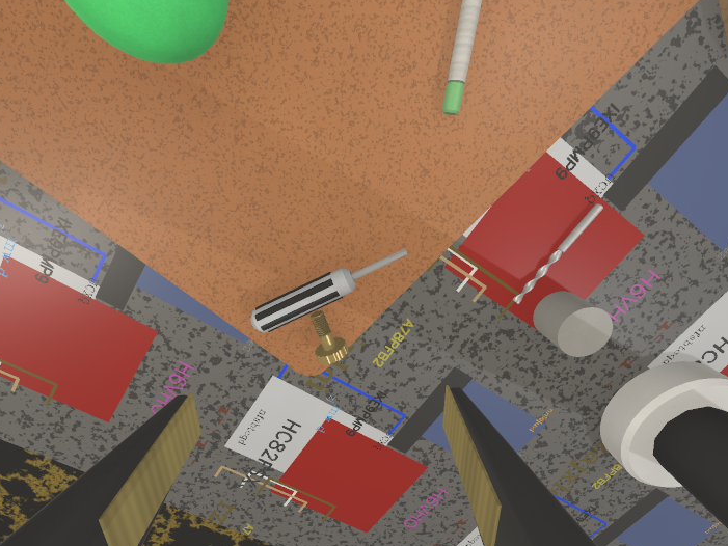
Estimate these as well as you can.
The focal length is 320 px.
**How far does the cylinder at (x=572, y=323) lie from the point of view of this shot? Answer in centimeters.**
17.5 cm or so.

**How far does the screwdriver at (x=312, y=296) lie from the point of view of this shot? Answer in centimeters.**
17.1 cm or so.

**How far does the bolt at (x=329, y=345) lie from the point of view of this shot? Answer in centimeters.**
18.2 cm or so.

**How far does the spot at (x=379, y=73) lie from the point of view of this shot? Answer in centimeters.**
15.3 cm or so.

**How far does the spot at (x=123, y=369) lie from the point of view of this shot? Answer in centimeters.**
19.6 cm or so.

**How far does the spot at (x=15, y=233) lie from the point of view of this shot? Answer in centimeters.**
16.8 cm or so.

